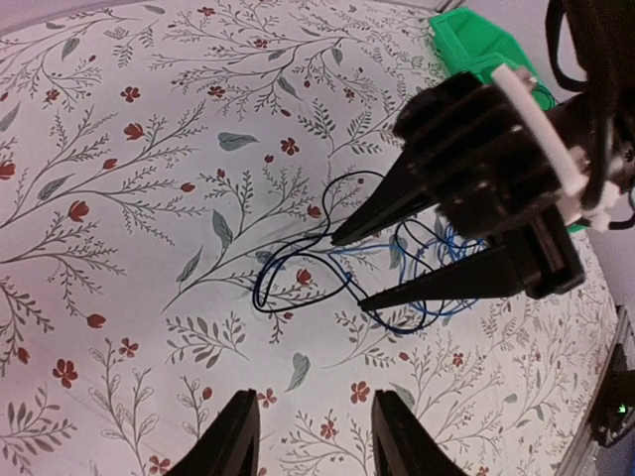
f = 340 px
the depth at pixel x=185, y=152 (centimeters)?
I'd estimate 23.5 cm.
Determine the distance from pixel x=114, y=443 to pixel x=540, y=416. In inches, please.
They're about 16.1 in apart.
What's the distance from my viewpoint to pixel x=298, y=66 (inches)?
Depth: 12.4 in.
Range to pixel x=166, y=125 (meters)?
About 0.236 m from the camera.
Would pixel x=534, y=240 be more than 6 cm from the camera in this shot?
yes
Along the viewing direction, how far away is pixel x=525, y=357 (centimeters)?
I'd estimate 30.6 cm.
